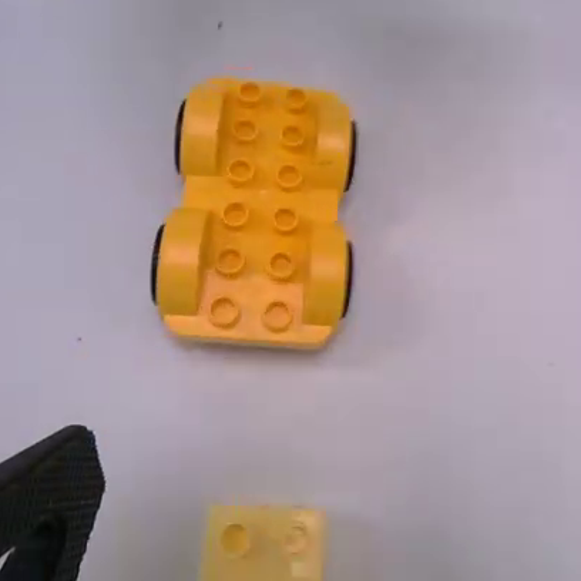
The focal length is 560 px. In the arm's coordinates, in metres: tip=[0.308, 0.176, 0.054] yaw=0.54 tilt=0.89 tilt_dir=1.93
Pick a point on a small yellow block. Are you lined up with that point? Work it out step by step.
Small yellow block: pixel (264, 547)
Going straight down, the gripper lands at: (308, 476)
Error right in the picture ≈ -0.013 m
Error up in the picture ≈ -0.018 m
Picture right, in the arm's axes = (cos(yaw), sin(yaw)) = (cos(0.54), sin(0.54)) = (0.858, 0.514)
Picture up, in the arm's axes = (-sin(yaw), cos(yaw)) = (-0.514, 0.858)
Move = error right × picture right + error up × picture up = -0.013 × (0.858, 0.514) + (-0.018) × (-0.514, 0.858) = (-0.002, -0.022) m
Goal = tip + move = (0.308, 0.176) + (-0.002, -0.022) = (0.306, 0.154) m
Distance to move = √((-0.002)² + (-0.022)²) = 0.022 m
Lined up (within 0.02 m)? 0.022 ≥ 0.02, so no
